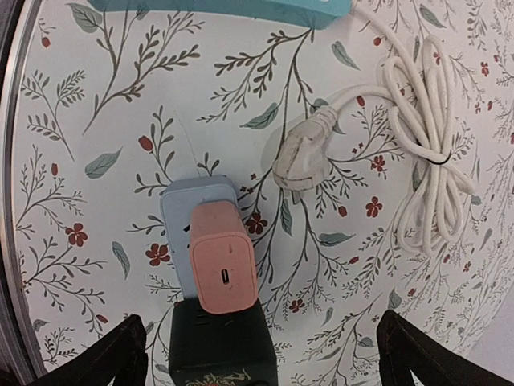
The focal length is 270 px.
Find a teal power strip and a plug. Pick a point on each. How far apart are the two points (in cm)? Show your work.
Teal power strip: pixel (313, 14), depth ≈ 13.3 cm
Plug: pixel (302, 165), depth ≈ 15.0 cm
Difference across the image ≈ 8.8 cm
Depth difference = 15.0 - 13.3 = 1.7 cm
Distance = √(difference across the image² + depth difference²) = √(8.8² + 1.7²) = 9.0 cm
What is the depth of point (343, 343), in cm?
25.1
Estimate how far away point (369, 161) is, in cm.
19.4
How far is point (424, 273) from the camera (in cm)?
24.7
